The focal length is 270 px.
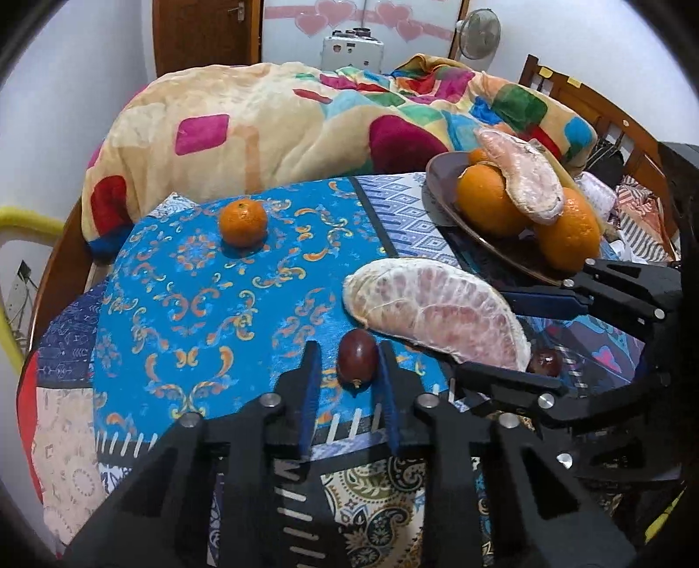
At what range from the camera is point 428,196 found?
0.716 feet

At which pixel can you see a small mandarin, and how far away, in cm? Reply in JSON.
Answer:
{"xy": [243, 222], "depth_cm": 15.5}

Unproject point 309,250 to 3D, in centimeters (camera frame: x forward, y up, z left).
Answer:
(17.1, 2.0, 2.7)

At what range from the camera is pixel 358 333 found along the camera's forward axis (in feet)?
0.40

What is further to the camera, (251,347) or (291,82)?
(291,82)

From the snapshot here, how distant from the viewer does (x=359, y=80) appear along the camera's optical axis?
717mm

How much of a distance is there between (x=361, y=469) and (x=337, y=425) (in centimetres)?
2.3

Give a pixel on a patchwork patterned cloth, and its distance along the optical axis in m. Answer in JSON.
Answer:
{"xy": [174, 284], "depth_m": 0.144}

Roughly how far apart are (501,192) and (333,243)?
0.397 ft

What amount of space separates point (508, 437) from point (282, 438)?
0.06m

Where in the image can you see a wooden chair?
[568,94]

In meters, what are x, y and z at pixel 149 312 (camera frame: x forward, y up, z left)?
(0.130, -0.019, 0.123)

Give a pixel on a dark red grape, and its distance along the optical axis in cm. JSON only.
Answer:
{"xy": [356, 363], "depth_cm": 11.2}

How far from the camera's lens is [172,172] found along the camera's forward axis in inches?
12.77

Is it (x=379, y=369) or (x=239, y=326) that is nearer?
(x=379, y=369)

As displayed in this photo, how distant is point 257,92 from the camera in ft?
1.41

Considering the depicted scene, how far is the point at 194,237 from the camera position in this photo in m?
0.17

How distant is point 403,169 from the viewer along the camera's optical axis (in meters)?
0.39

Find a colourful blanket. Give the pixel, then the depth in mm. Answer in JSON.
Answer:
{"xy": [270, 127], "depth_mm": 351}

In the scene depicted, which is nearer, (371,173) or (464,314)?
(464,314)

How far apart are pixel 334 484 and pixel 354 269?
11.9 centimetres

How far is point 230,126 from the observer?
1.110 feet
